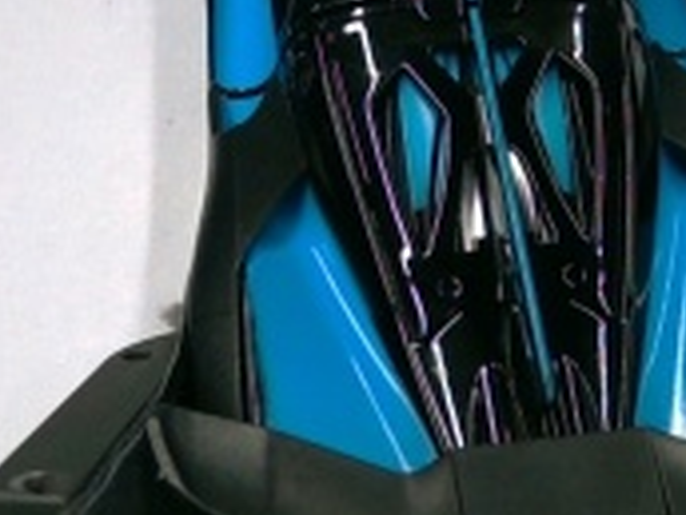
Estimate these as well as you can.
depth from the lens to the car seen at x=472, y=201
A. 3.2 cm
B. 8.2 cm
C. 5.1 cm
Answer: B
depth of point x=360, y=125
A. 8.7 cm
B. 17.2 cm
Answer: A
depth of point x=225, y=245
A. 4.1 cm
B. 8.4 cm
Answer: B
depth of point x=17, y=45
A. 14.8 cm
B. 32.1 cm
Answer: A
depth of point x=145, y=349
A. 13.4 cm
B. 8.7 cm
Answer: B
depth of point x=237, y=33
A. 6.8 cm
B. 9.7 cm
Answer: B
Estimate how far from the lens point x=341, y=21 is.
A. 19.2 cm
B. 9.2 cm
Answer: B
